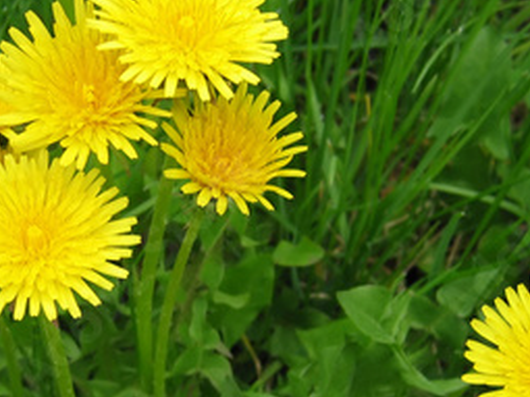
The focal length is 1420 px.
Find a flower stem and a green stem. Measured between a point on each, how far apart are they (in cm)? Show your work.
Flower stem: at (169, 316), depth ≈ 31.0 cm
Green stem: at (150, 283), depth ≈ 30.0 cm
Difference across the image ≈ 0.8 cm
Depth difference = 31.0 − 30.0 = 1.0 cm
Distance = √(difference across the image² + depth difference²) = √(0.8² + 1.0²) = 1.3 cm
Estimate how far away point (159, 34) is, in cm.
26.9
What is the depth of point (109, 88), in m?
0.276
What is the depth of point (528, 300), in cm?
30.5
